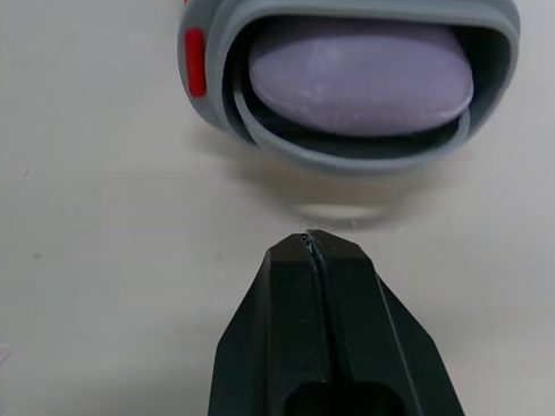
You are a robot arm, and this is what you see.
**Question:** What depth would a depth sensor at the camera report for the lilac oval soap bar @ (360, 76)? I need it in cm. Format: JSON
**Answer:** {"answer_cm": 9.0}

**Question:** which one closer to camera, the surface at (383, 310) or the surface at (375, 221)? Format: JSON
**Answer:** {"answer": "surface at (383, 310)"}

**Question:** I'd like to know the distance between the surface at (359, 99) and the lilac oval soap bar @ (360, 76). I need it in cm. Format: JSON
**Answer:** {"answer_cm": 0.5}

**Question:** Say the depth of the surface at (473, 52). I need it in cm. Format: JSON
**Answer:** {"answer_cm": 10.5}

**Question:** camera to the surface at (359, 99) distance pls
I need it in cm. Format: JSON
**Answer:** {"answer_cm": 9.0}

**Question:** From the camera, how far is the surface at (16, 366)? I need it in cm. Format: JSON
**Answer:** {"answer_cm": 9.4}

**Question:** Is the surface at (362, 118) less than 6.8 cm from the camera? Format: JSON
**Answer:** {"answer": false}

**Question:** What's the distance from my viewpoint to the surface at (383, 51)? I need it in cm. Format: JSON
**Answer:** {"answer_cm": 9.2}

